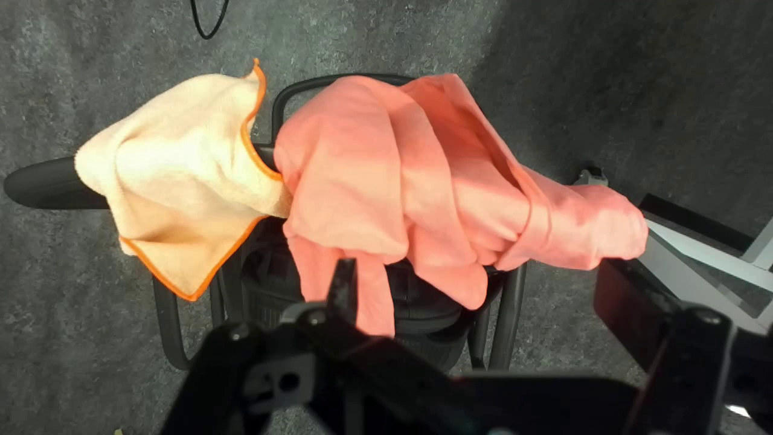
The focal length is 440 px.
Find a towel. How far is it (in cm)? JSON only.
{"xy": [412, 186], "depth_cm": 30.3}
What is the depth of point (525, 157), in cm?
124.1
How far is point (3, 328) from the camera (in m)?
1.65
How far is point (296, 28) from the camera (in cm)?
118.8
